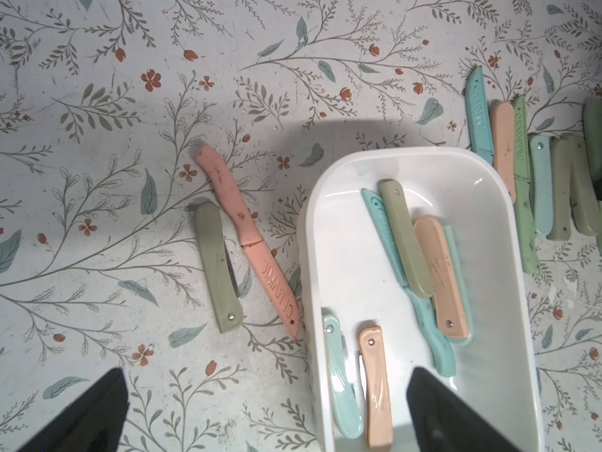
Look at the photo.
Input: Give me the range from the camera to the surface at (291, 218).
Output: 256 mm
Input: Which is closer to the camera if you compare the surface at (106, 200) and the surface at (542, 57)?
Output: The surface at (106, 200)
Input: I'd like the distance from the camera to the surface at (185, 59).
Output: 236 mm
